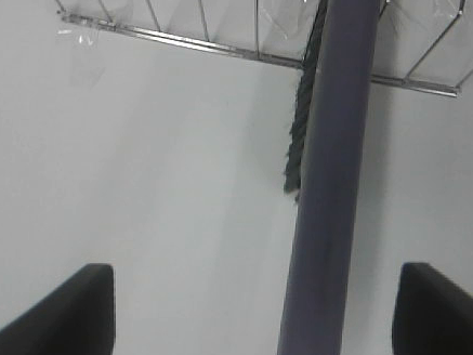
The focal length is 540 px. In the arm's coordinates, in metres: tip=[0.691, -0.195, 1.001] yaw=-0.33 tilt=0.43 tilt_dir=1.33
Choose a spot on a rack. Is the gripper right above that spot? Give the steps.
Rack: at (185, 41)
Spot straight below the gripper: (260, 228)
Offset right in the image ≈ -0.057 m
Offset up in the image ≈ 0.139 m
Image right, in the arm's axes = (cos(yaw), sin(yaw)) = (cos(-0.33), sin(-0.33)) = (0.946, -0.324)
Image up, in the arm's axes = (-sin(yaw), cos(yaw)) = (0.324, 0.946)
Move = offset right × image right + offset up × image up = -0.057 × (0.946, -0.324) + 0.139 × (0.324, 0.946) = (-0.009, 0.150) m
New position = tip + move = (0.691, -0.195) + (-0.009, 0.150) = (0.682, -0.045) m
Length of the move = √((-0.009)² + 0.150²) = 0.150 m
Lined up (within 0.02 m)? 0.150 ≥ 0.02, so no
